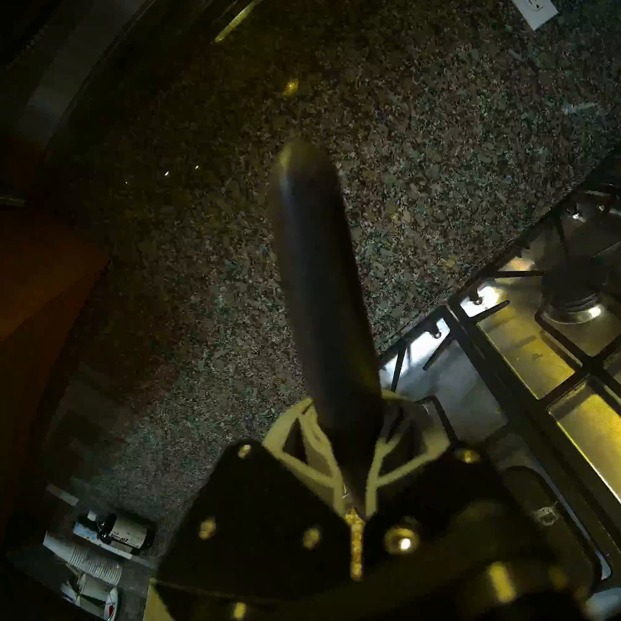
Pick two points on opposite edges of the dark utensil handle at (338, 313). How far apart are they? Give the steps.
True size ≈ 2.2 cm
Edge pixels: (291, 324), (364, 308)
Size in the image = sqrt((364 - 291)^2 + (324 - 308)^2) = 75 px
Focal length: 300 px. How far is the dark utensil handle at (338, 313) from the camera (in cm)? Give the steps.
Distance = focal length * true size / size in the image = 300 * 2.2 / 75 = 8.8 cm
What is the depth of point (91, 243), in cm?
42.7
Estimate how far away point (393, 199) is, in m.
0.466
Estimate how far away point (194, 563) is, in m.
0.049
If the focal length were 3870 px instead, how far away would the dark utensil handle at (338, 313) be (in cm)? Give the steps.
Distance = focal length * true size / size in the image = 3870 * 2.2 / 75 = 113.5 cm
